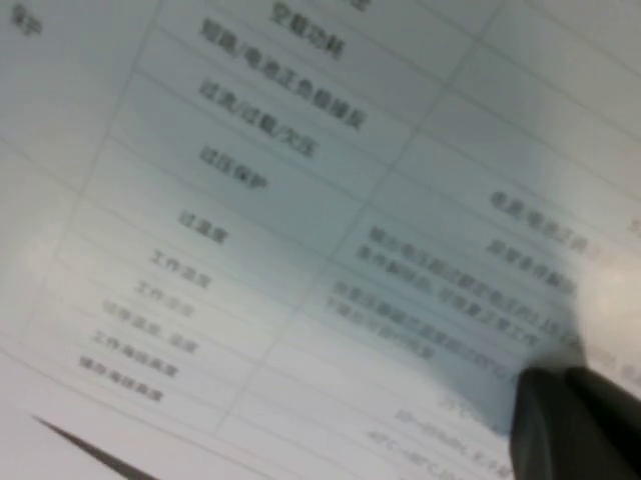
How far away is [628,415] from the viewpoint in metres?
0.096

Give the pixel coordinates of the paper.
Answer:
[481, 300]
